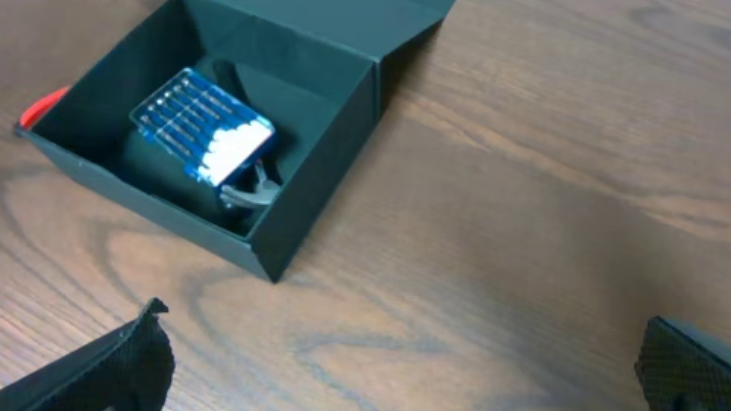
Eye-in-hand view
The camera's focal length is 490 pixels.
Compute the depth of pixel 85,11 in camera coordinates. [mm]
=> approx. 539 mm
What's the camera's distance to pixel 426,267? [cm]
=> approx. 39.6 cm
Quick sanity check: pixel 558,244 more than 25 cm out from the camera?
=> yes
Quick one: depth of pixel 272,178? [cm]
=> approx. 43.3 cm
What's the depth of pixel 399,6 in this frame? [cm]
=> approx. 52.2 cm
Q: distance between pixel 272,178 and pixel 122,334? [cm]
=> approx. 35.1 cm
